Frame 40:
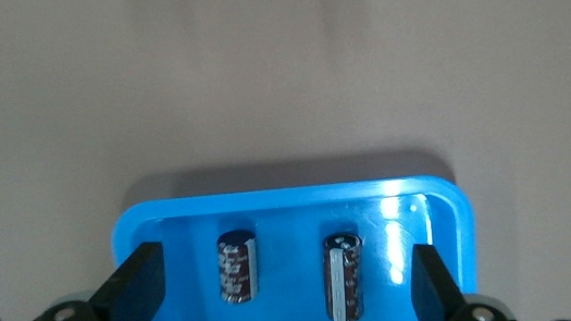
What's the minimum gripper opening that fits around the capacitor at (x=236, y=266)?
0.027 metres
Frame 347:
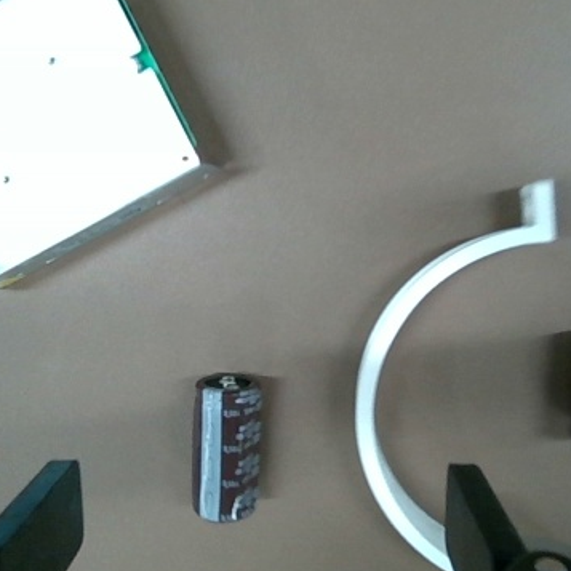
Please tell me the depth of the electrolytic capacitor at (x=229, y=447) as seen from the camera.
0.275 metres
